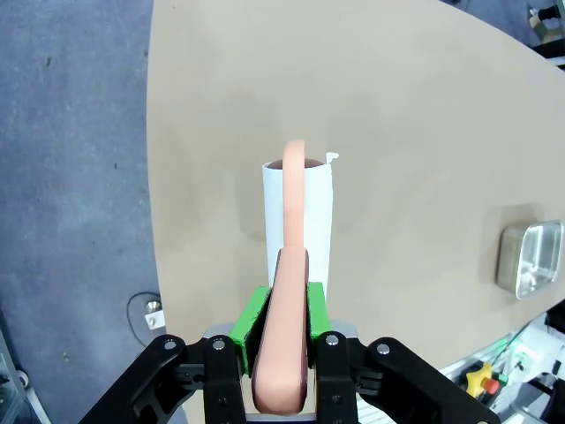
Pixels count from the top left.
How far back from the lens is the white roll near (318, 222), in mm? Approx. 201 mm
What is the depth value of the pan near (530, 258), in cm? Approx. 50.4 cm
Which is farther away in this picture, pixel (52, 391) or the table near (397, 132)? Pixel (52, 391)
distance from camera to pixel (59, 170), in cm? Approx. 88.6 cm
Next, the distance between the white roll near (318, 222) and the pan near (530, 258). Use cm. Approx. 57.0 cm
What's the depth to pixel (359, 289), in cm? Approx. 38.0 cm
